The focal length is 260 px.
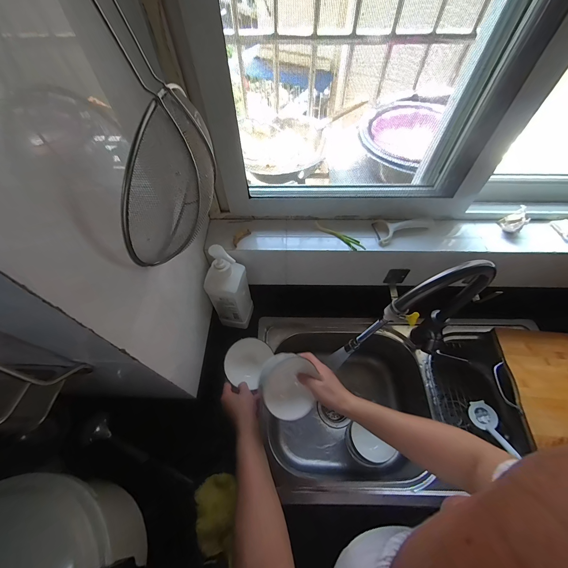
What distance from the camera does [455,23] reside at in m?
0.684

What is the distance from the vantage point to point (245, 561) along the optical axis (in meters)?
0.372

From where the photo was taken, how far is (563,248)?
60.5 cm

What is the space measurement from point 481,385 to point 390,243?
0.550 m

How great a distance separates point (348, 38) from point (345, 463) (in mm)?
1216

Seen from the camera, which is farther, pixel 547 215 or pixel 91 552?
pixel 547 215

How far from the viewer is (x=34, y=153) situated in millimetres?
745

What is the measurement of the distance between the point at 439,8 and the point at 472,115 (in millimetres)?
488

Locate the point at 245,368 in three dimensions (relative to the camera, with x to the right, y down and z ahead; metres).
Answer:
(-0.090, 0.198, 0.624)

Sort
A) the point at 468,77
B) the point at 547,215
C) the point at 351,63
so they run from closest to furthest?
the point at 468,77
the point at 547,215
the point at 351,63

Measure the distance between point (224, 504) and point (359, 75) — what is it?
1.156m

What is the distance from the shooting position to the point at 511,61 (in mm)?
407

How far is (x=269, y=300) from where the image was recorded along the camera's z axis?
75.1 centimetres

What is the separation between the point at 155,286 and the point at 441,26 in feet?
3.298

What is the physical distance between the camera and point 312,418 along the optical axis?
80.4 cm

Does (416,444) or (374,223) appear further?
(374,223)

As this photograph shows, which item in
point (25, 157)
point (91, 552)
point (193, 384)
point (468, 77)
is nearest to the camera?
point (91, 552)

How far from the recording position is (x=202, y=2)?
34.3cm

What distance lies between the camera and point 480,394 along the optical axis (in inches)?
30.08

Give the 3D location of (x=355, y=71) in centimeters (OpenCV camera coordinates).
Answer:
(21.9, -65.4, 81.4)

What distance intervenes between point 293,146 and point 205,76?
0.532 m

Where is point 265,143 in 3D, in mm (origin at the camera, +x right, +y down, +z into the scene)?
(-66, -492, 926)

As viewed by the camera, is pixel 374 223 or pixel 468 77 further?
pixel 374 223
